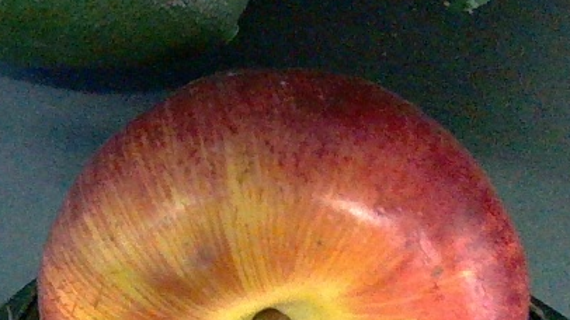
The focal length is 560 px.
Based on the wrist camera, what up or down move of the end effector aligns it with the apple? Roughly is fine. Jog 19 mm up.
